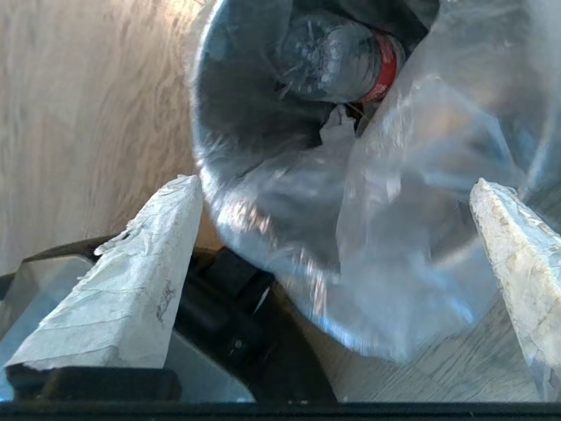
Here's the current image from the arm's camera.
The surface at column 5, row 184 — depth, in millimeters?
around 851 mm
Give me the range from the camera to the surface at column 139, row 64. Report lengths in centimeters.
around 62.0 cm
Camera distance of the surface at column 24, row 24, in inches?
around 28.0 in
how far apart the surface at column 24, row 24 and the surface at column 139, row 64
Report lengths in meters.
around 0.273 m
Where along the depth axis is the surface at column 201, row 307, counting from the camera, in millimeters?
around 405 mm
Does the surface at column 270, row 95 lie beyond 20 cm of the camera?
yes
